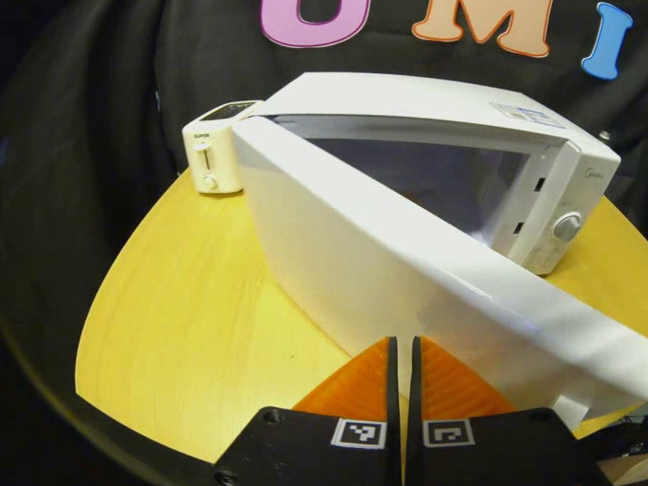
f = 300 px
Operator: How far does the camera sit from the point at (382,362)?
(A) 6 centimeters
(B) 12 centimeters
(C) 8 centimeters
(D) 4 centimeters
Robot: (B)
Operator: Find the depth of the point at (361,62).
(A) 109 centimeters
(B) 54 centimeters
(C) 219 centimeters
Robot: (B)
Operator: How far back from the lens is the point at (301,198)?
(A) 41 centimeters
(B) 18 centimeters
(C) 63 centimeters
(D) 27 centimeters
Robot: (B)
Operator: what is the distance from camera to the point at (399,53) minus the distance to the point at (217,340)
(A) 17 centimeters
(B) 28 centimeters
Robot: (A)
Operator: Can you estimate how far the point at (382,362) is from the point at (301,198)?
(A) 12 centimeters
(B) 17 centimeters
Robot: (A)
Operator: Where along the depth axis is the point at (172,195), counting from the camera?
(A) 20 centimeters
(B) 34 centimeters
(C) 101 centimeters
(D) 59 centimeters
Robot: (D)
